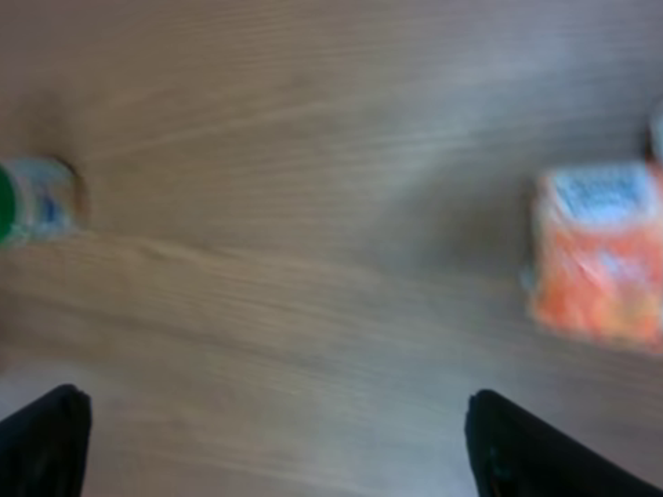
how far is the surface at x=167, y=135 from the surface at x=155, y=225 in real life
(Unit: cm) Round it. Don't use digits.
seven centimetres
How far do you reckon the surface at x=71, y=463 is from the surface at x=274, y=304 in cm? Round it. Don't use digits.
twenty-five centimetres
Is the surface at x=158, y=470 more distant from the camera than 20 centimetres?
yes
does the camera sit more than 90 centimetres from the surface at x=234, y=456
no
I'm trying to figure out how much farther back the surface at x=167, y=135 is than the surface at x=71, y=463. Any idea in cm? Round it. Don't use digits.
twenty-five centimetres
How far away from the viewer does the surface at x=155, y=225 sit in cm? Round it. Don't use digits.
thirty-five centimetres
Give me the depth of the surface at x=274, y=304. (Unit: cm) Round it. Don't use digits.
thirty-three centimetres
